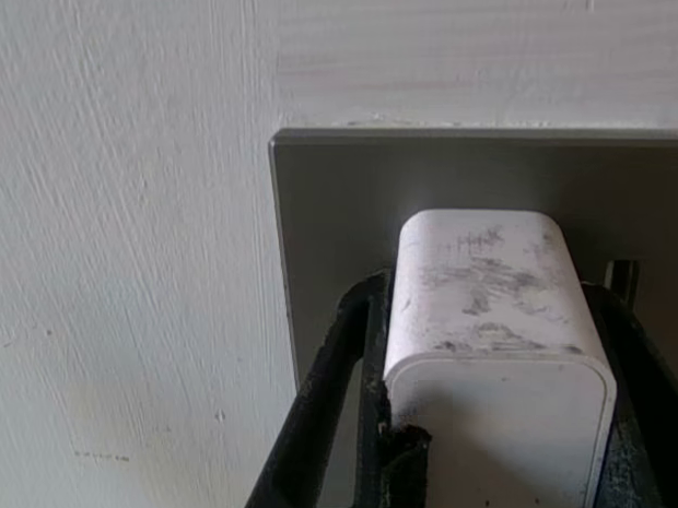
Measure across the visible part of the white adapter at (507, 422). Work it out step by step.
Physical span ≈ 2.8 cm
Endpoints: (392, 414), (608, 429)
Apparent span = √((608 - 392)² + (429 - 414)²) = 217 px
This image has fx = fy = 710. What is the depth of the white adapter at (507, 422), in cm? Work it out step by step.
Distance from the camera = focal length · physical span / apparent span = 710 · 2.8 / 217 = 9.2 cm
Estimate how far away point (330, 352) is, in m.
0.107
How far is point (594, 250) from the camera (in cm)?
12.4
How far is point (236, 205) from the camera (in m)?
0.129
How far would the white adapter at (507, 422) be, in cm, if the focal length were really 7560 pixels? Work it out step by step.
Distance from the camera = focal length · physical span / apparent span = 7560 · 2.8 / 217 = 97.5 cm
